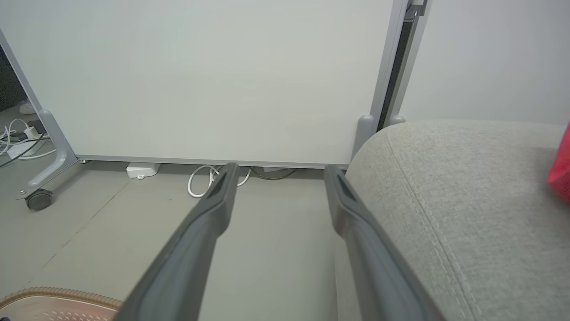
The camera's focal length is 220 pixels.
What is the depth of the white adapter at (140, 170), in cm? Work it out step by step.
Real size ≈ 10.0 cm
Edges: (126, 170), (157, 171)
Size in the image = sqrt((157 - 126)^2 + (171 - 170)^2) = 31 px
Distance from the camera = focal length * real size / size in the image = 220 * 10.0 / 31 = 71.0 cm
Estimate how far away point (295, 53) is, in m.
0.501
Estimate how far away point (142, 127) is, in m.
0.645
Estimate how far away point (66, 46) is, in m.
0.523
